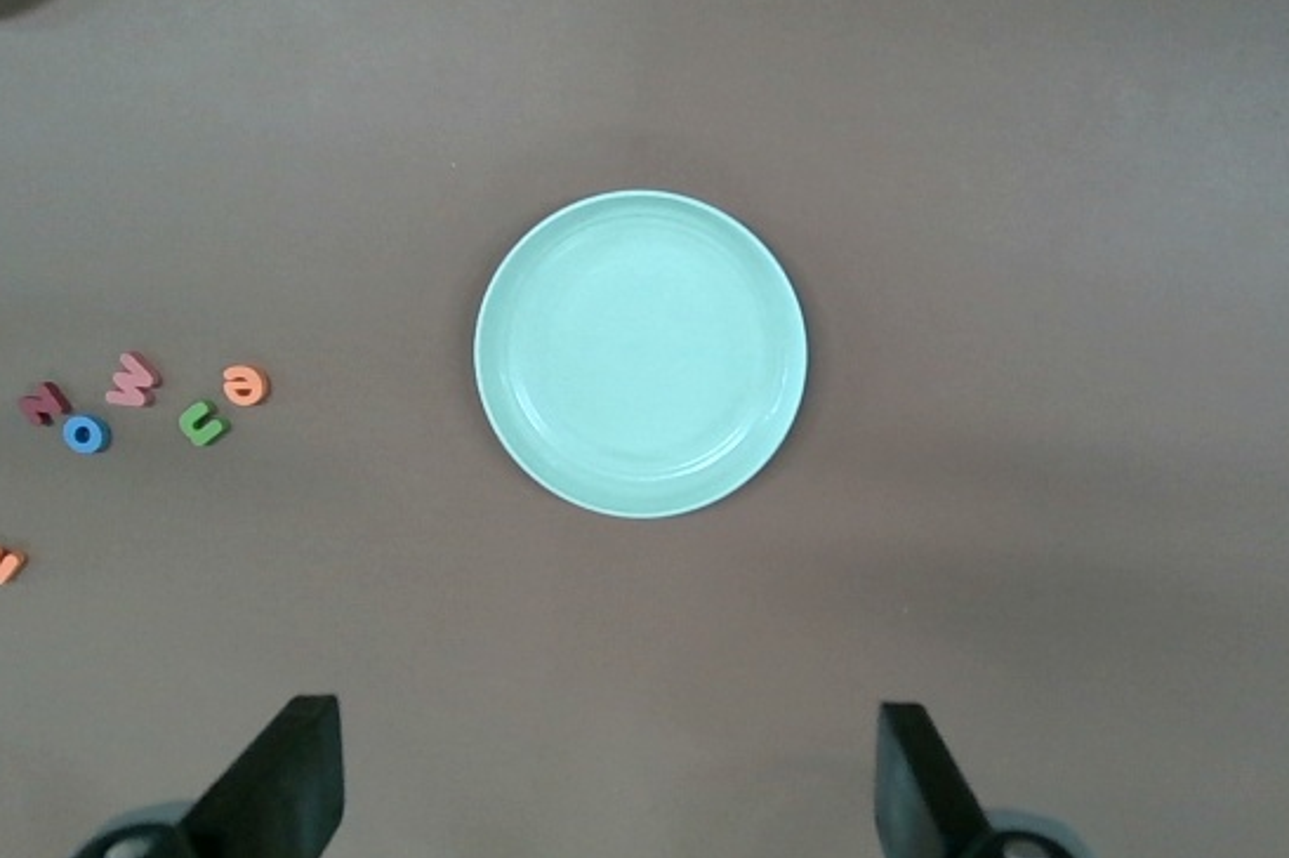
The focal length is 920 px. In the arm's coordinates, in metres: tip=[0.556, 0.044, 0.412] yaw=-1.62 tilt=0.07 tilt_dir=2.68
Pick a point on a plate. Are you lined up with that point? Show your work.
Plate: pixel (642, 340)
Where the gripper would land: (672, 366)
Offset right in the image ≈ -0.019 m
Offset up in the image ≈ 0.017 m
Image right, in the arm's axes = (cos(yaw), sin(yaw)) = (cos(-1.62), sin(-1.62)) = (-0.049, -0.999)
Image up, in the arm's axes = (-sin(yaw), cos(yaw)) = (0.999, -0.049)
Move = offset right · image right + offset up · image up = -0.019 · (-0.049, -0.999) + 0.017 · (0.999, -0.049) = (0.018, 0.018) m
New position = tip + move = (0.556, 0.044) + (0.018, 0.018) = (0.574, 0.062) m
Distance to move = √(0.018² + 0.018²) = 0.025 m
Lined up (within 0.02 m)? 0.025 ≥ 0.02, so no
